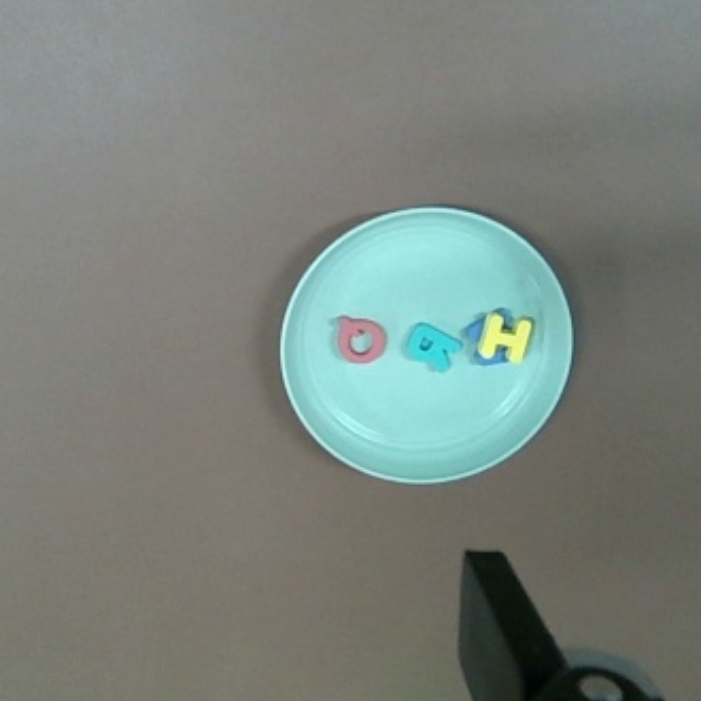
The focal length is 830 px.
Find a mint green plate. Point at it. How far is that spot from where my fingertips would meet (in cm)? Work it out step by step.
Where the fingertips would meet: at (220, 592), depth ≈ 16.4 cm
Mint green plate: at (408, 421), depth ≈ 60.1 cm
Forward = object depth - fingertip depth = 60.1 - 16.4 = 43.7 cm
Right of the fingertips ≈ 11.0 cm
Down from the fingertips ≈ 4.0 cm
Distance = √(forward² + right² + down²) = √(43.7² + 11.0² + 4.0²) = 45.2 cm
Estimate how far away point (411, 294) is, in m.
0.58
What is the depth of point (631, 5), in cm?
53.0
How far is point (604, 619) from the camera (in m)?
0.64
